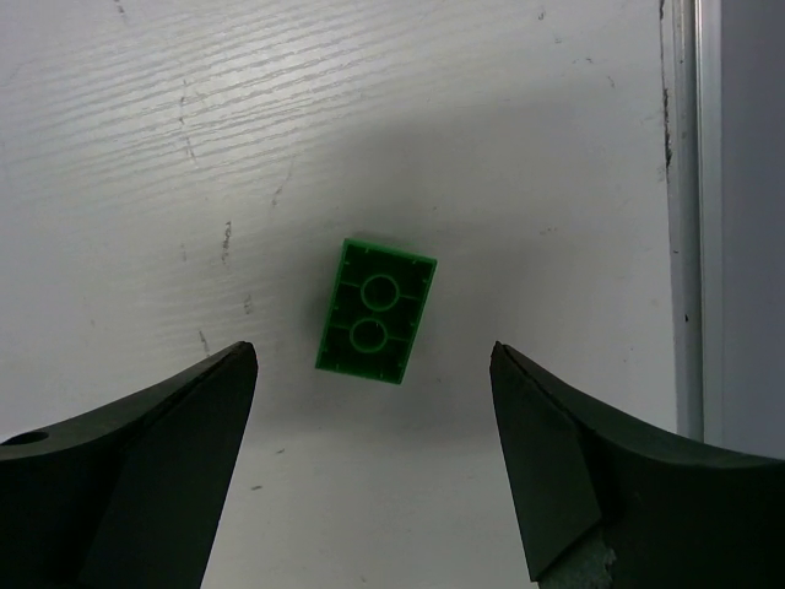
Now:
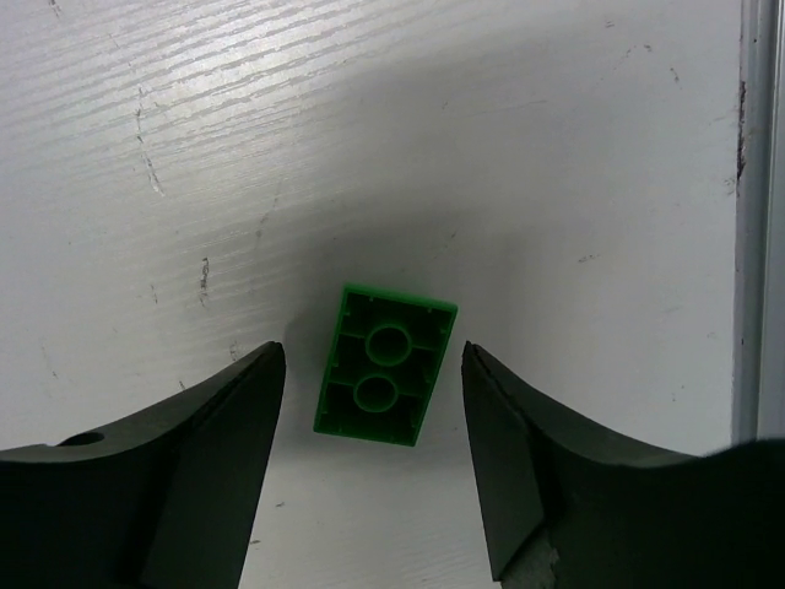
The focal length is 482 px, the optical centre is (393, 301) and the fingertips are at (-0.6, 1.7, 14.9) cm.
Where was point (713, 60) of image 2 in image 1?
[641, 71]
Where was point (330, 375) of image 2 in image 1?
[330, 318]
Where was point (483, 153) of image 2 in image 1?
[460, 141]
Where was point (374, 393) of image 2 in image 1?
[367, 335]
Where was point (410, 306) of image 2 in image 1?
[398, 258]
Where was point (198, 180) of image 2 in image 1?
[226, 156]
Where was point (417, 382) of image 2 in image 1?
[403, 328]
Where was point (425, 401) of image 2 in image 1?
[409, 344]
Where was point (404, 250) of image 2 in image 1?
[394, 217]
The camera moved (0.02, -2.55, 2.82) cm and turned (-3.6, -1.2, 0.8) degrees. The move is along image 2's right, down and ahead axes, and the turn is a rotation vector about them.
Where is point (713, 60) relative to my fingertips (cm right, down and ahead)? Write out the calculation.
In image 1: (641, 71)
Lens distortion: small
With the camera's turn undone = (641, 71) rotated by (3.6, 1.2, -0.8) degrees = (659, 26)
Disparity in x = 659 - 713 = -54 px
Pixels from centre = 659 - 393 = 266 px
Depth = (focal length * move right - pixels from centre * move ahead) / disparity = (482 * 0.02 - 266 * 2.82) / (-54) = (9.64 - 750.12) / (-54) = -740.48 / (-54) = 13.7 cm
Right of the camera ~ 9.2 cm
Down from the camera ~ -7.0 cm
From the fingertips = (right, down, depth) - fingertips = (9.2, -7.0, 13.7) - (-0.6, 1.7, 14.9) = (9.8, -8.7, -1.2) cm
Would the fingertips close on that exact spot? no
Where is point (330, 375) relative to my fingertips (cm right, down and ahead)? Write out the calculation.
In image 1: (330, 318)
Lens distortion: small
With the camera's turn undone = (330, 318) rotated by (3.6, 1.2, -0.8) degrees = (340, 289)
Disparity in y = 289 - 375 = -86 px
Pixels from centre = 289 - 301 = -12 px
Depth = (focal length * move down - pixels from centre * move ahead) / disparity = (482 * (-2.55) - (-12) * 2.82) / (-86) = (-1229.1 - (-33.84)) / (-86) = -1195.26 / (-86) = 13.9 cm
Right of the camera = (x - centre x) * depth / focal length = (330 - 393) * 13.9 / 482 = -1.8 cm
Down from the camera = (y - centre y) * depth / focal length = (375 - 301) * 13.9 / 482 = 2.1 cm
From the fingertips = (right, down, depth) - fingertips = (-1.8, 2.1, 13.9) - (-0.6, 1.7, 14.9) = (-1.2, 0.4, -1.0) cm
Would the fingertips close on that exact spot? yes
